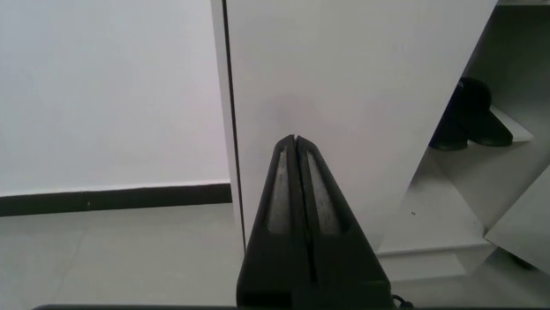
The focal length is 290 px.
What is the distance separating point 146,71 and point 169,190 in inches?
13.60

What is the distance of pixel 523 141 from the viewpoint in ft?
1.755

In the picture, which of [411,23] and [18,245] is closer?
[411,23]

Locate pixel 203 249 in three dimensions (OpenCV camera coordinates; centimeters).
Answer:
(-18.6, 24.6, 74.8)

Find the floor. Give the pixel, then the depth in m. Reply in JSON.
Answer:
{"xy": [106, 260], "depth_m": 0.718}

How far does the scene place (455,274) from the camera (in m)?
0.706

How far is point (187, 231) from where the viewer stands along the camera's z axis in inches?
30.82

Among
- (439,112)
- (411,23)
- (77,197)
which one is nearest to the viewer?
(411,23)

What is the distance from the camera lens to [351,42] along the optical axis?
27.3 cm

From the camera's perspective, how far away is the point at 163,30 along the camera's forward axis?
21.31 inches

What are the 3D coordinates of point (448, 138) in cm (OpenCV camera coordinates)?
(28.3, -2.7, 47.1)

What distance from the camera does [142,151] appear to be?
2.362 ft

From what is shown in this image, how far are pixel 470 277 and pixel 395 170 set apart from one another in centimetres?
53.3

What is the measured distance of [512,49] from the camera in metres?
0.557

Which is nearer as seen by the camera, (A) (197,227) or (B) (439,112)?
(B) (439,112)

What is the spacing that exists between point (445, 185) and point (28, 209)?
3.681 feet

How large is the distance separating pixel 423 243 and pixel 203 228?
0.543 m

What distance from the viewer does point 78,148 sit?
69.6cm
